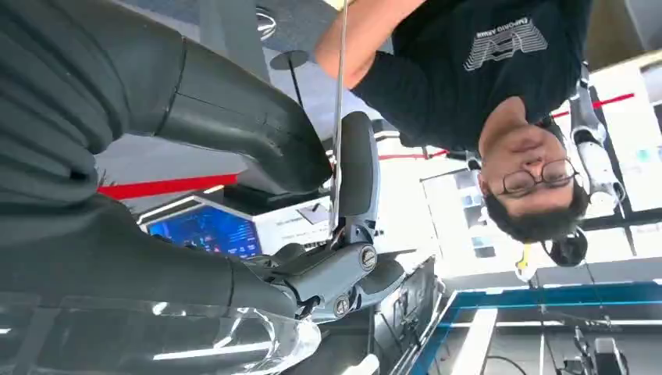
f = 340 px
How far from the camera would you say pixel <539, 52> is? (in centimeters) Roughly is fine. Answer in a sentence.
In camera coordinates, pixel <539, 52> has a depth of 79 centimeters.
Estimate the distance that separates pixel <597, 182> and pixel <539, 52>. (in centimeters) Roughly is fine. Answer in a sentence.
The direct distance between pixel <597, 182> and pixel <539, 52> works out to 95 centimeters.
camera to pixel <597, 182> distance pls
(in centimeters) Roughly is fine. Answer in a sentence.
The range from the camera to pixel <597, 182> is 142 centimeters.
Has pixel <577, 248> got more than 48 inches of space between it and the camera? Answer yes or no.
Yes.
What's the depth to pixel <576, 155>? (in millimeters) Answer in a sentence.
Seen from the camera, pixel <576, 155> lies at a depth of 1493 millimeters.
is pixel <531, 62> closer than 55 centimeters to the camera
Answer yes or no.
No.
